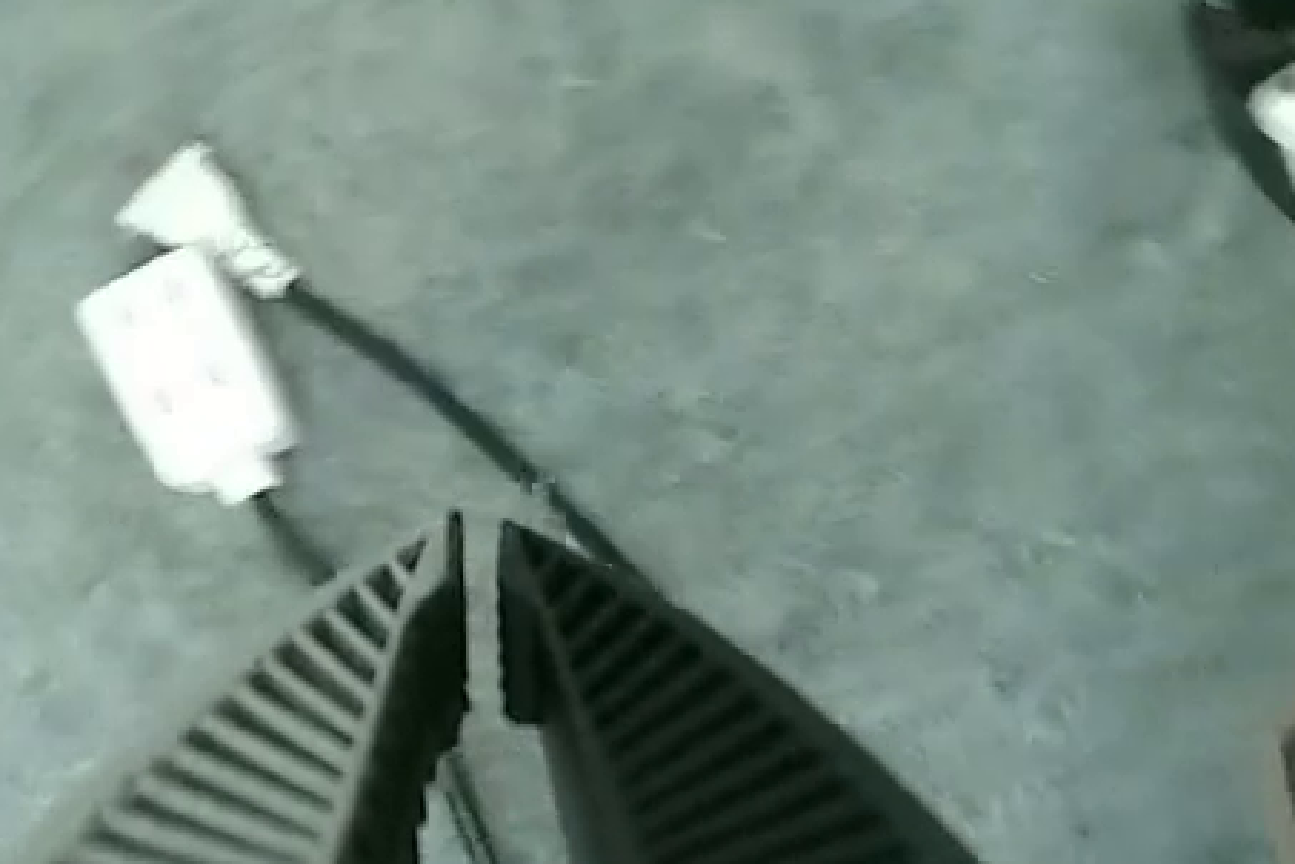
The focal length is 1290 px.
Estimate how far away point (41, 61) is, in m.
0.317
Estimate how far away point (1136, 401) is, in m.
0.298
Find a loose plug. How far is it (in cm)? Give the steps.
Location: (201, 201)
Edge pixels: (152, 173), (275, 297)
Apparent size = √((275 − 152)² + (297 − 173)²) = 175 px
Actual size ≈ 4.3 cm
Depth = focal length × actual size ÷ apparent size = 1290 × 4.3 ÷ 175 = 31.7 cm
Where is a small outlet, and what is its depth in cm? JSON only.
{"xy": [190, 376], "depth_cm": 28.1}
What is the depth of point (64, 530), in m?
0.295
